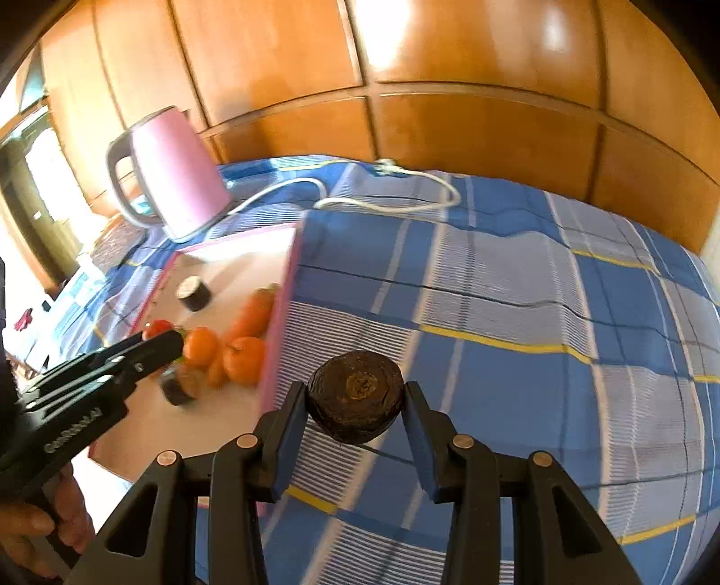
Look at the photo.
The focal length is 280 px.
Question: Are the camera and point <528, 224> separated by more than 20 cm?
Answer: yes

